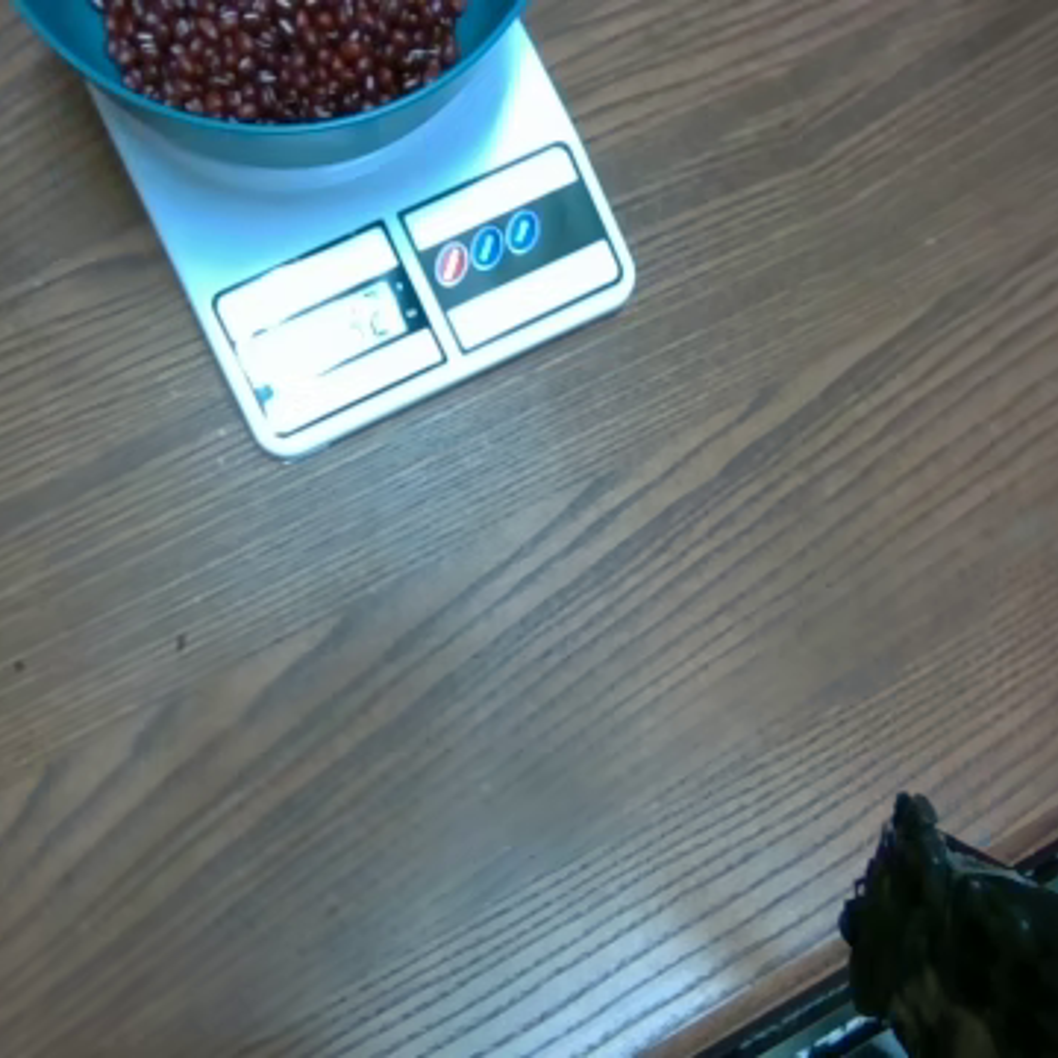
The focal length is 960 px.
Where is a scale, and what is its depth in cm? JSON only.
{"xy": [383, 268], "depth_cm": 34.0}
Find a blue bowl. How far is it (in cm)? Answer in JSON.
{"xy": [324, 142], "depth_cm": 28.3}
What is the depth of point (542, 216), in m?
0.346
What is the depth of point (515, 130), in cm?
34.4
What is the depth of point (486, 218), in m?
0.343
